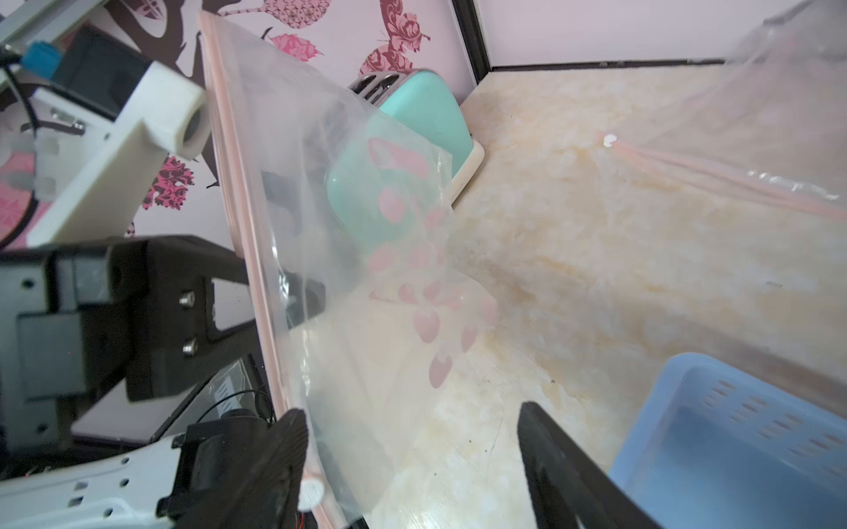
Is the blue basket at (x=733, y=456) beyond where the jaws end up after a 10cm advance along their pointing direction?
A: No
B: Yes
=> A: No
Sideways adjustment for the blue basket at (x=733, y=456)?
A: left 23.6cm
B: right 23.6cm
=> B: right 23.6cm
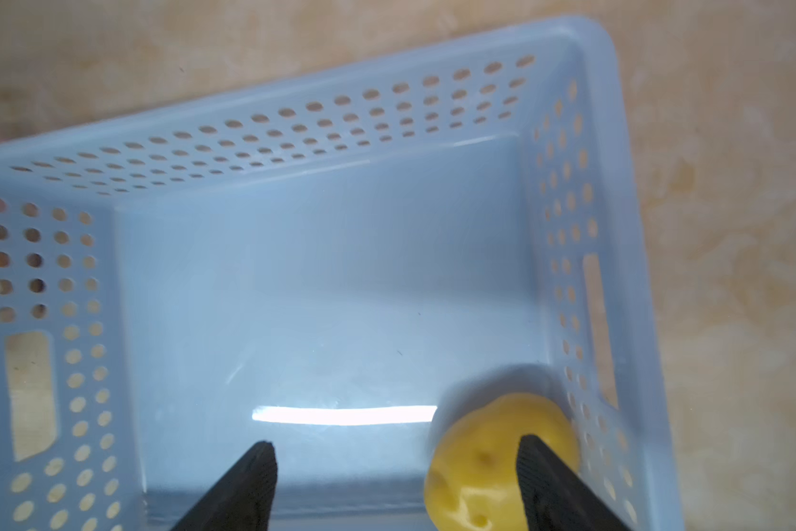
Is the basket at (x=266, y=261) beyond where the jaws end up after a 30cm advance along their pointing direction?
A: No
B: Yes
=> A: No
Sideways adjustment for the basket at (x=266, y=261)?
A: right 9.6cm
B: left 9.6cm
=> B: left 9.6cm
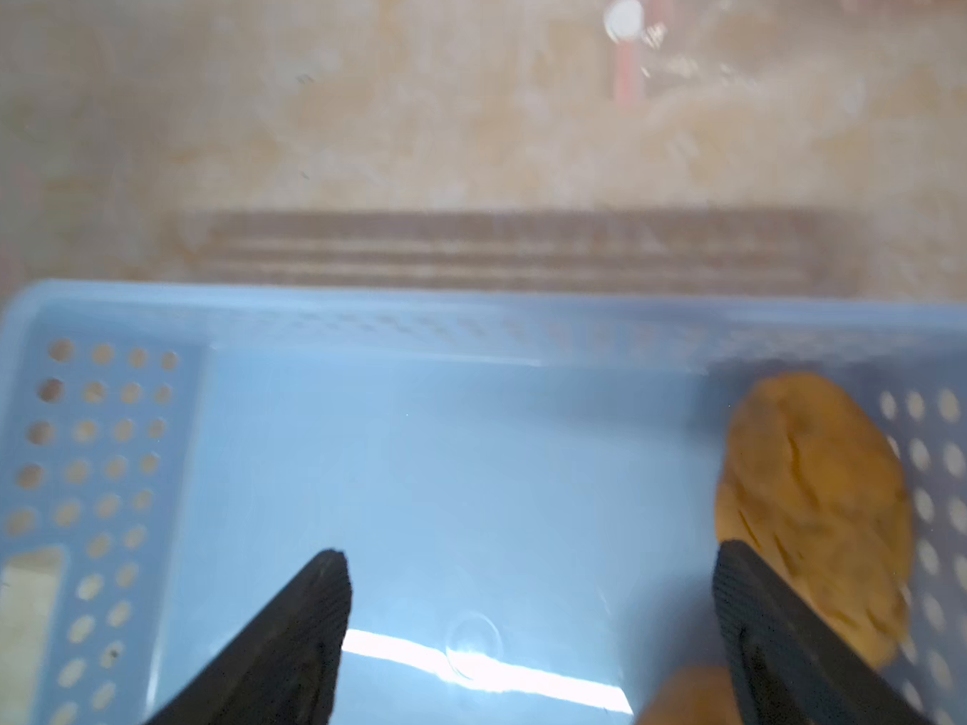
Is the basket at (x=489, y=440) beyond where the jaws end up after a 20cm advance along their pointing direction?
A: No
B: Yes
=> A: No
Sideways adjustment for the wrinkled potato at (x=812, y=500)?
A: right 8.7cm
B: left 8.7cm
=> A: right 8.7cm
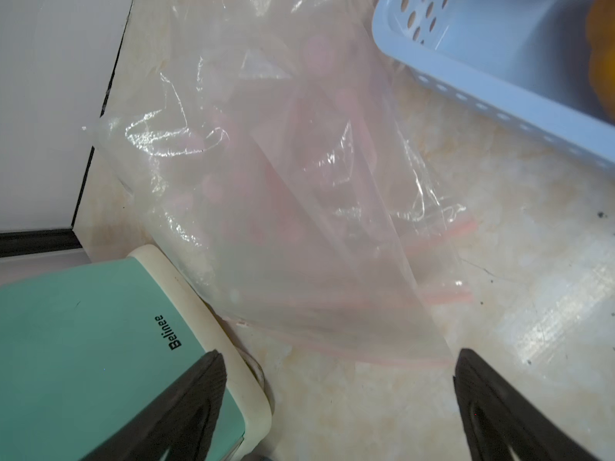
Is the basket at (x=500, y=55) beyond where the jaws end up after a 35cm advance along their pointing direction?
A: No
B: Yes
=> A: No
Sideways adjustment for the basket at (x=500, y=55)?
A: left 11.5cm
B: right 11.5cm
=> B: right 11.5cm
